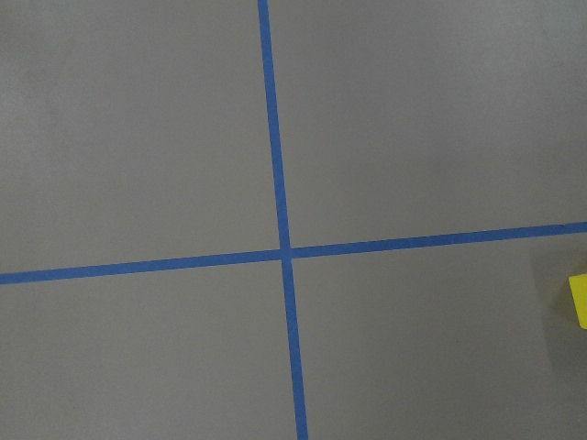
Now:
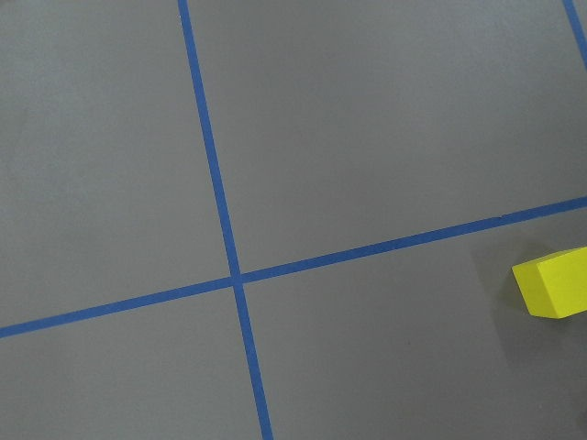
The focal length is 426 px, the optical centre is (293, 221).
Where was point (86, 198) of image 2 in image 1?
[133, 146]
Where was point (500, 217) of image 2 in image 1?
[563, 225]
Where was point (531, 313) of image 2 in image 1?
[581, 325]
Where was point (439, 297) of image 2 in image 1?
[492, 298]
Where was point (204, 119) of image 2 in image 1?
[270, 79]
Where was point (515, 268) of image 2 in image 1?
[571, 278]
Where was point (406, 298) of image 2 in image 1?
[459, 295]
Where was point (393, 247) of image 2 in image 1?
[452, 241]
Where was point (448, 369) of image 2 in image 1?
[492, 372]
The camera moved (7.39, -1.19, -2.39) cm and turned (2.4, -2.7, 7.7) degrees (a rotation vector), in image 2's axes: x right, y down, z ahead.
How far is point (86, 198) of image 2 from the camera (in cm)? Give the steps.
Same point in image 1: (133, 146)
Lens distortion: small
With the camera's turn undone = (133, 146) rotated by (-2.4, 2.7, -7.7) degrees = (149, 186)
Disparity in x = 149 - 86 = 63 px
Pixels from centre = 149 - 293 = -144 px
Depth = (focal length · move right - pixels from centre · move ahead) / disparity = (426 · 7.39 - (-144) · (-2.39)) / 63 = (3148.14 - 344.16) / 63 = 2803.98 / 63 = 44.5 cm
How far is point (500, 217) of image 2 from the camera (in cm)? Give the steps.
Same point in image 1: (563, 225)
Lens distortion: small
With the camera's turn undone = (563, 225) rotated by (-2.4, 2.7, -7.7) degrees = (591, 204)
Disparity in x = 591 - 500 = 91 px
Pixels from centre = 591 - 293 = 298 px
Depth = (focal length · move right - pixels from centre · move ahead) / disparity = (426 · 7.39 - 298 · (-2.39)) / 91 = (3148.14 - (-712.22)) / 91 = 3860.36 / 91 = 42.4 cm
